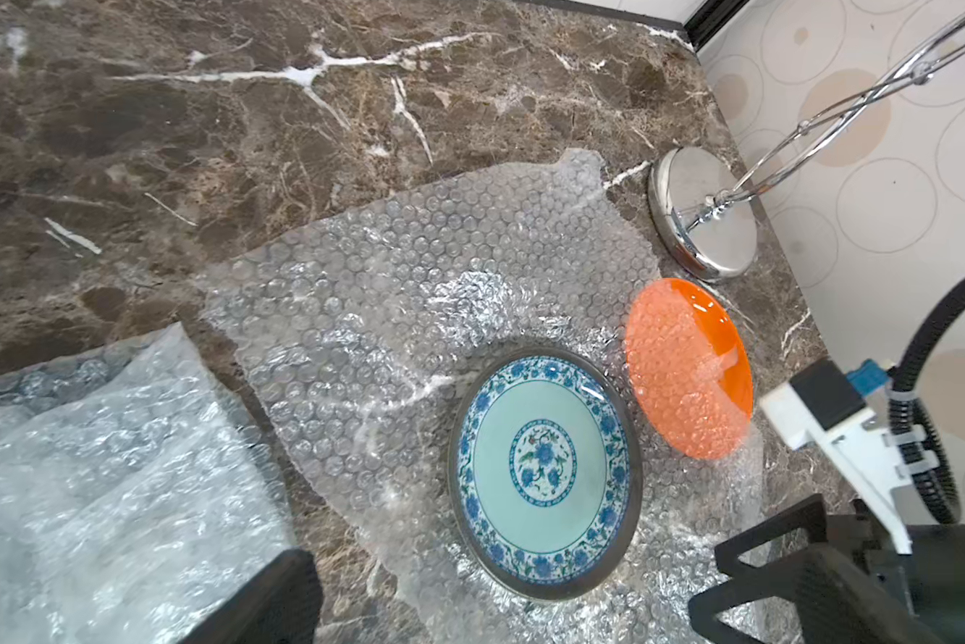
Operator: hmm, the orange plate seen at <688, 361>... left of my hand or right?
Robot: Should be right.
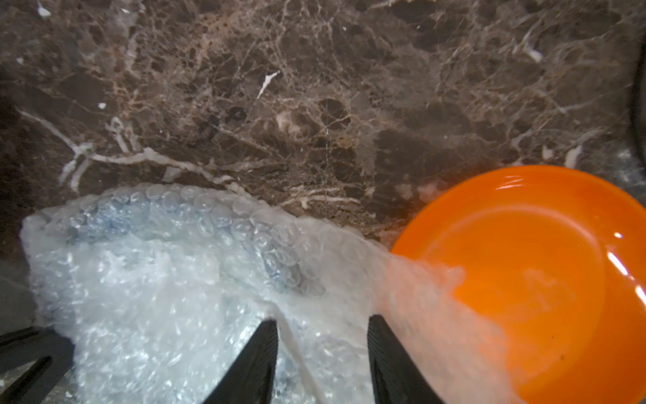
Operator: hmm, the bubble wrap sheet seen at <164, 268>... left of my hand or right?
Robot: Should be left.
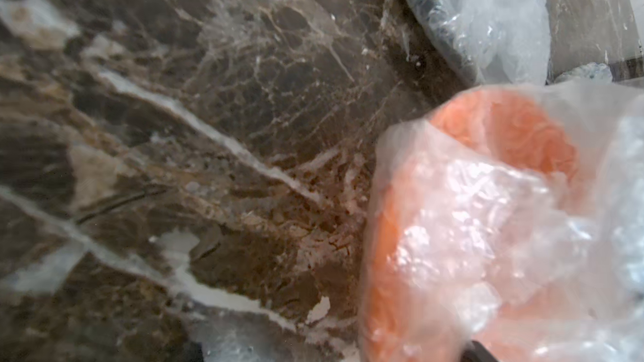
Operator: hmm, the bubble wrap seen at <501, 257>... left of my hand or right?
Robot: Should be right.
